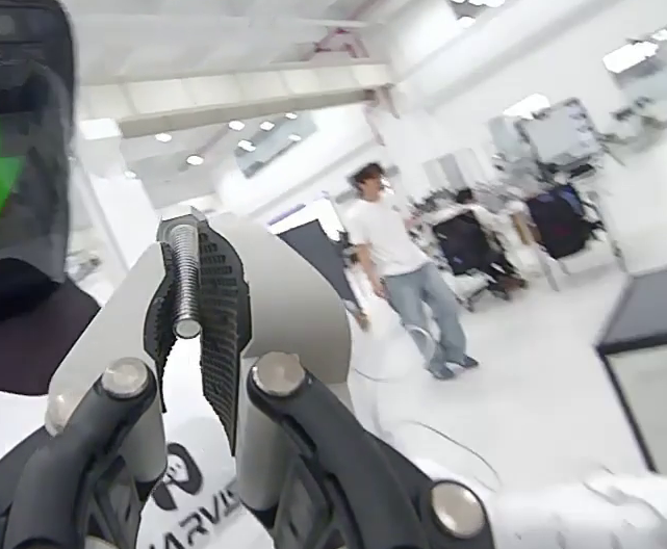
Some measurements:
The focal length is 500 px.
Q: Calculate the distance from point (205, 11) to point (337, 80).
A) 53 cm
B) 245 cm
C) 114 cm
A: B
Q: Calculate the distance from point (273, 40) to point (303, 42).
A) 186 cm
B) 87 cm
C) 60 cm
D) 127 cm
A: C
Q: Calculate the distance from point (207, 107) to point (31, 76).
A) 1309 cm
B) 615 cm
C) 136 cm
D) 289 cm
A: B
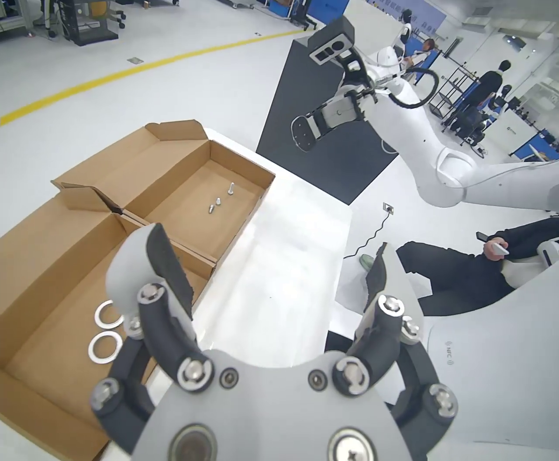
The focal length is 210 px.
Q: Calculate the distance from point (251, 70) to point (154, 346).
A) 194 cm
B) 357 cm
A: B
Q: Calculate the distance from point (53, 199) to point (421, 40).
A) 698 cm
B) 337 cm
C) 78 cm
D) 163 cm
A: A
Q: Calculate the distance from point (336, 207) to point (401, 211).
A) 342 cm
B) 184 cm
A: B
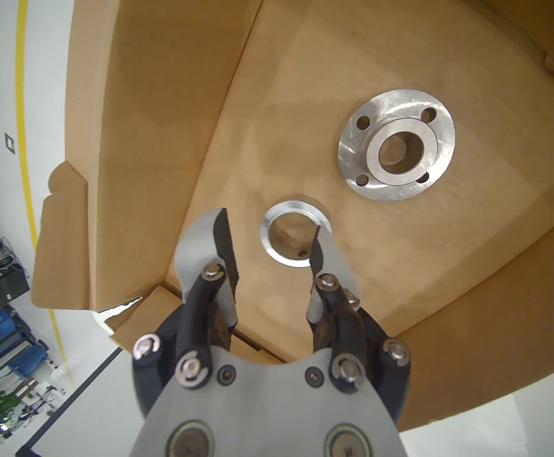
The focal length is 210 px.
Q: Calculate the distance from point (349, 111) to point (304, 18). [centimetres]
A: 5 cm.
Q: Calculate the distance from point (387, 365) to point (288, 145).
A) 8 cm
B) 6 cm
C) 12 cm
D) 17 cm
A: C
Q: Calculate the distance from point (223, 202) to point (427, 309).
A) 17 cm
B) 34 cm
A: A
